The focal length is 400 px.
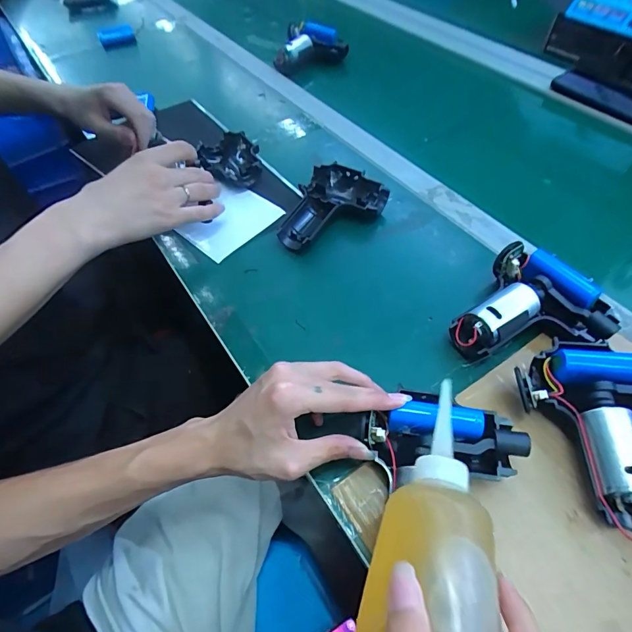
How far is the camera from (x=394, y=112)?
89.1 cm

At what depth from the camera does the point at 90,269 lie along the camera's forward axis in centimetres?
46.1

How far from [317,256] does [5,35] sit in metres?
0.97

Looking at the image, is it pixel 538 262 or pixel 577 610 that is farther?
pixel 538 262

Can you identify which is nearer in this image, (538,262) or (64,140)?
(538,262)

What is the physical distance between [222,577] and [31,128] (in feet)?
2.85

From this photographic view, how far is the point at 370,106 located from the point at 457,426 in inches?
31.12

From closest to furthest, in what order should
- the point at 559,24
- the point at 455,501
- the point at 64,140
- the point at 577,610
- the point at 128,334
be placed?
1. the point at 455,501
2. the point at 577,610
3. the point at 128,334
4. the point at 559,24
5. the point at 64,140

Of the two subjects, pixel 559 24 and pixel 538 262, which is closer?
pixel 538 262

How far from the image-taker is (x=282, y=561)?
0.53 meters

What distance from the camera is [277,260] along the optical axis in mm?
448

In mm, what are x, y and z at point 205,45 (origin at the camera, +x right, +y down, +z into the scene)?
(-202, -495, 737)

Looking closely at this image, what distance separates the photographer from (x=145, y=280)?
0.49 m

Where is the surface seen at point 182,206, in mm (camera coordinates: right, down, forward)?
(-142, -117, 429)

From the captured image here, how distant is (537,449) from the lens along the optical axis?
12.35 inches

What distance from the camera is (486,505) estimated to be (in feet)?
0.94

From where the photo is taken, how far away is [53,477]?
307 millimetres

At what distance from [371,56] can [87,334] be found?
2.235ft

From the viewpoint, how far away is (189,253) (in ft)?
1.51

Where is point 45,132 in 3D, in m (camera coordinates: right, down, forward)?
(-0.531, -0.360, 0.792)

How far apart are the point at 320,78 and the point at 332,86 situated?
0.03 m

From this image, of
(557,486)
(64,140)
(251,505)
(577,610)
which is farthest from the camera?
(64,140)

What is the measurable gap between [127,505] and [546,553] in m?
0.30
